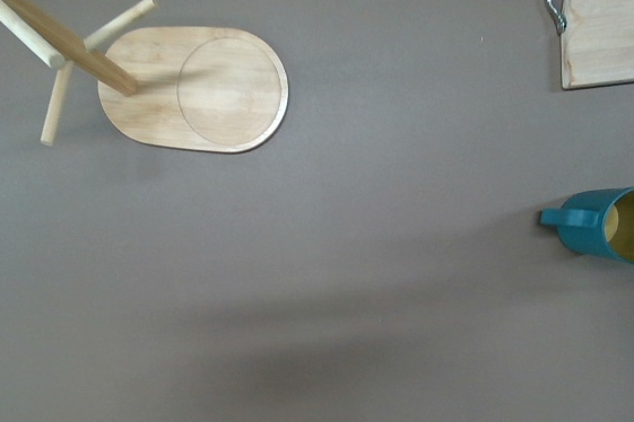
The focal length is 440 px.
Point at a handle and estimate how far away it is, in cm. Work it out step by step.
Location: (553, 217)
Opposite edges: (540, 218), (598, 218)
Size in pixels = 598 − 540 = 58 px
Physical size ≈ 6.2 cm
Distance from the camera = focal length × physical size ÷ size in pixels = 440 × 6.2 ÷ 58 = 47.0 cm
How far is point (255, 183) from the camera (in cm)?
52.1
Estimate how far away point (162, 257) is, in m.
0.536
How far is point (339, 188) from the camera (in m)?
0.521
